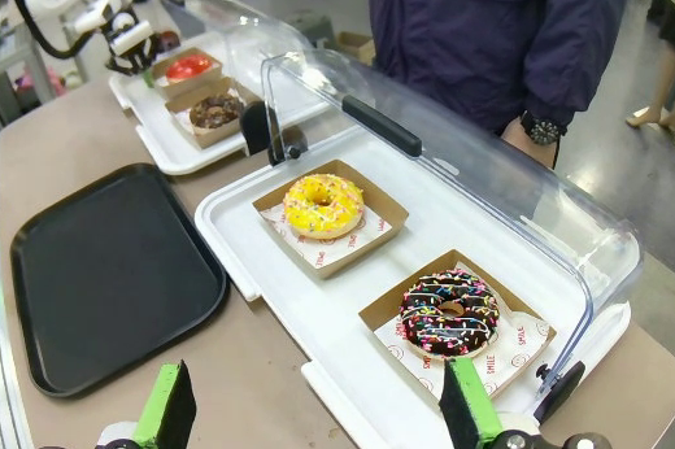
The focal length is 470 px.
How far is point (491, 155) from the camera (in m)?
0.355
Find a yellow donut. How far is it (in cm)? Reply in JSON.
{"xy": [322, 205], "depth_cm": 53.3}
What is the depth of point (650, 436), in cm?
33.3
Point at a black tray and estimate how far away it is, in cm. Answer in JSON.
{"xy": [117, 274], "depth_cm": 52.3}
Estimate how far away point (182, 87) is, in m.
0.764
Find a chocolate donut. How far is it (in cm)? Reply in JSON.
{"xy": [448, 310], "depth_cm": 41.1}
